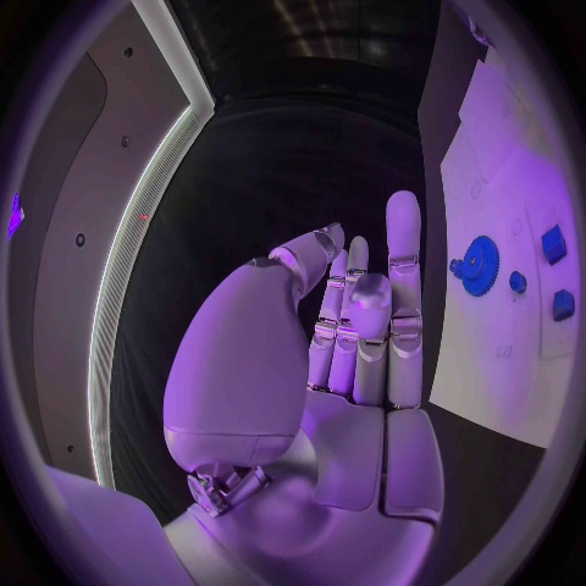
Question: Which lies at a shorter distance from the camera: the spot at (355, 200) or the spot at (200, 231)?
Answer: The spot at (355, 200)

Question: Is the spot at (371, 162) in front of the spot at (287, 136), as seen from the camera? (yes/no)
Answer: Yes

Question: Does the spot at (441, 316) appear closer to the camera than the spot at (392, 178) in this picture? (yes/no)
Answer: Yes

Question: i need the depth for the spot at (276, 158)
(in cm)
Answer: 70.8 cm

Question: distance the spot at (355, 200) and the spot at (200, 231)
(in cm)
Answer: 72.9 cm

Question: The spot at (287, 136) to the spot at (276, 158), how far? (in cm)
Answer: 15.1 cm

